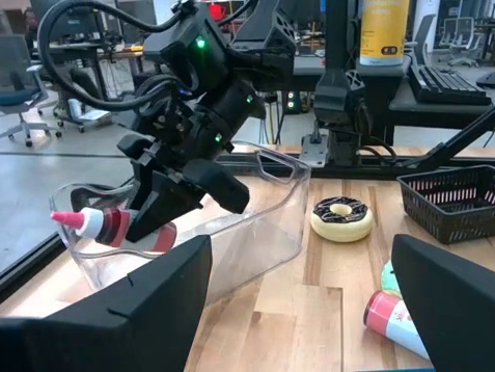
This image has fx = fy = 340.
**Question:** How far is the black basket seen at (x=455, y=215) from my fingertips? Answer in a sentence.
**Answer:** The distance separating the black basket from the fingertips is 342 millimeters.

**Question:** depth from camera for the bottle seen at (x=102, y=226)
Answer in a sentence.
**Answer:** The bottle seen at (x=102, y=226) lies at roughly 303 millimeters from the camera.

**Question:** Test item: indicate whether the bottle seen at (x=102, y=226) is located left or right of the gripper. Answer in a sentence.
**Answer:** To reach the bottle seen at (x=102, y=226), the hand has to go left.

